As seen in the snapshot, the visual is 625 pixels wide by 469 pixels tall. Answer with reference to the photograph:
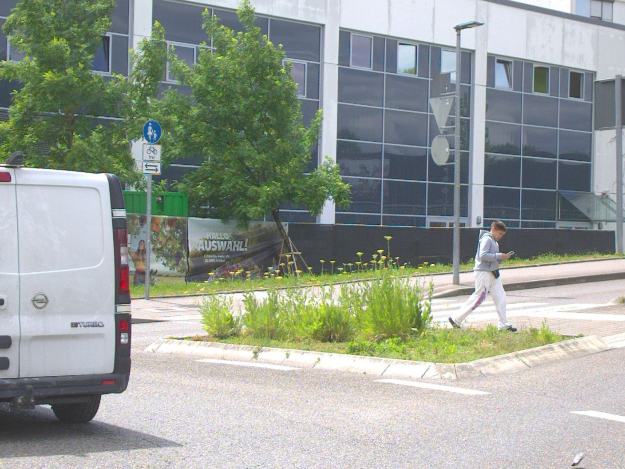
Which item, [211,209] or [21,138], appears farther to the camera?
[211,209]

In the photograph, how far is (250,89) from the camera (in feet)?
123

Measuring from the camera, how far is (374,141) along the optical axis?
165 ft

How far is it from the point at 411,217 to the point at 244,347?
114 feet

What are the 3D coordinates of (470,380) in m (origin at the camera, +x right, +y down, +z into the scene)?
(1.58, 1.45, 15.28)

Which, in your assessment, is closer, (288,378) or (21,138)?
(288,378)

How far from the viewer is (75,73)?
32344mm

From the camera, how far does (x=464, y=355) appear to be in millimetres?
16514

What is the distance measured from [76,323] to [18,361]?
19.3 inches

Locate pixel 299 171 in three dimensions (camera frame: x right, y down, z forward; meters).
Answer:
(-0.32, -1.60, 39.22)

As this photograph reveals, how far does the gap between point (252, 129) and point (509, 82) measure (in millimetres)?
20073

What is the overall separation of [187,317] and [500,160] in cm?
3240

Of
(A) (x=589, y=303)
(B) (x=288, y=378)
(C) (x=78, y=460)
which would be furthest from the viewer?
(A) (x=589, y=303)

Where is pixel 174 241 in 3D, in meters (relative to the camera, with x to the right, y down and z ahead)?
(-3.24, 0.16, 35.72)

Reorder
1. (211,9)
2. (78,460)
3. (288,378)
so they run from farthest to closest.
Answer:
(211,9)
(288,378)
(78,460)

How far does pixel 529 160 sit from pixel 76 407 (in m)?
47.5

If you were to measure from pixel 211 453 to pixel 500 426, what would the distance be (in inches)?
106

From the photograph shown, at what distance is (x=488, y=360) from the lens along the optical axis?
1618 cm

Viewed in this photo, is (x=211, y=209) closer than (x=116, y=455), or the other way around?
(x=116, y=455)

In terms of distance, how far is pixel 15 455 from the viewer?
1008cm

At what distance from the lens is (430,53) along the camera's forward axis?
5248 centimetres

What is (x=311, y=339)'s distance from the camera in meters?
18.7

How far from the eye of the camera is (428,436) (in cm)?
1142
